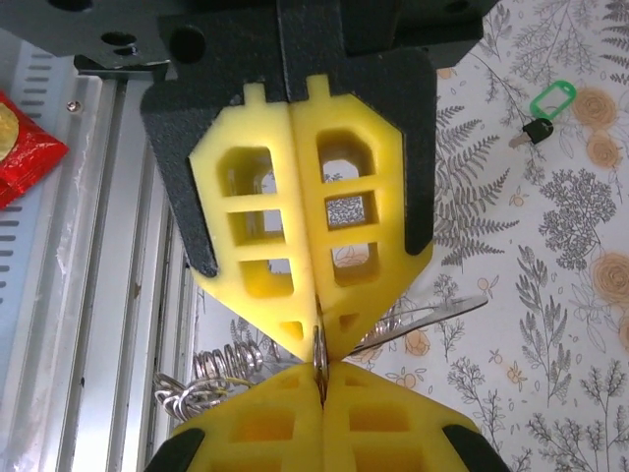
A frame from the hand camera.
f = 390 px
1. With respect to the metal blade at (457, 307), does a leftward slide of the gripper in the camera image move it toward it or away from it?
away from it
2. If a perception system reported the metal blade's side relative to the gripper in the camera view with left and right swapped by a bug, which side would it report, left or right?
left
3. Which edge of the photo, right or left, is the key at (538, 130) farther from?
left
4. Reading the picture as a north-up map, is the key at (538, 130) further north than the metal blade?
yes
